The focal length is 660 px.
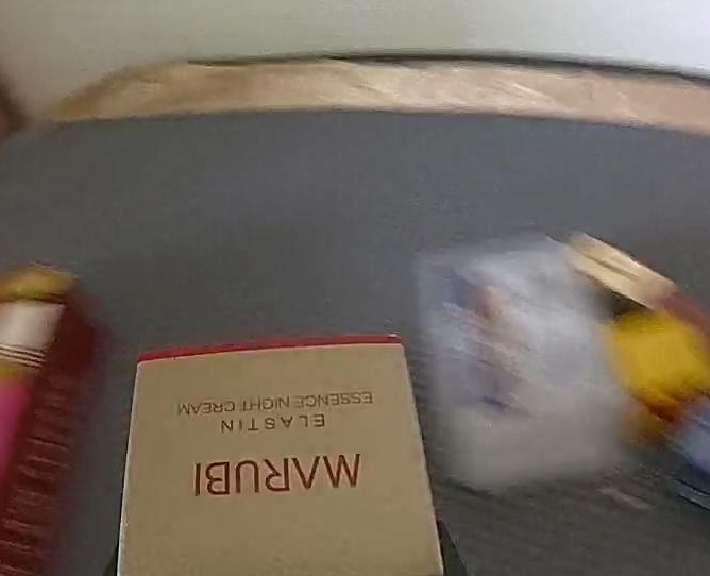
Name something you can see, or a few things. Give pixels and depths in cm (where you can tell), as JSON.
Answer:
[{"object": "tray", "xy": [36, 476], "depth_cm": 25.9}, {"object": "clear packet", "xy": [514, 370]}, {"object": "beige MARUBI cream box", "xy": [281, 476], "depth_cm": 9.1}]

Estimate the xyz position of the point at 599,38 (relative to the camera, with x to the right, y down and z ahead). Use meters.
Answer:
(0.185, -0.190, 0.447)

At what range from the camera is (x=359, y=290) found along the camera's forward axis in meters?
0.31

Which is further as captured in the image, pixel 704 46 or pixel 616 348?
pixel 704 46

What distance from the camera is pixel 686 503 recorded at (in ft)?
0.63

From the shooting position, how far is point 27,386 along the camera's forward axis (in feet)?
0.92

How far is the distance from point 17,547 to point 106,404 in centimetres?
8.5

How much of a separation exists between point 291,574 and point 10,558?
0.693 feet

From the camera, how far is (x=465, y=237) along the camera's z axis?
1.043 feet

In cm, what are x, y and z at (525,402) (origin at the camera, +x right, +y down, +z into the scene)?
(5.2, 3.4, 19.5)

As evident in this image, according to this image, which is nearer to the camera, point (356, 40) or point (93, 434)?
point (93, 434)

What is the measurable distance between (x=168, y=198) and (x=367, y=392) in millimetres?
359

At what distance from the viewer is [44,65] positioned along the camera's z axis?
761mm

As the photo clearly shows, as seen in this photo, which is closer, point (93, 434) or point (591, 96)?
point (93, 434)

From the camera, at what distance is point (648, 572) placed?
0.587ft

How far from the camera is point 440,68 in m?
0.46

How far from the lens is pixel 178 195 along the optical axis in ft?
1.40
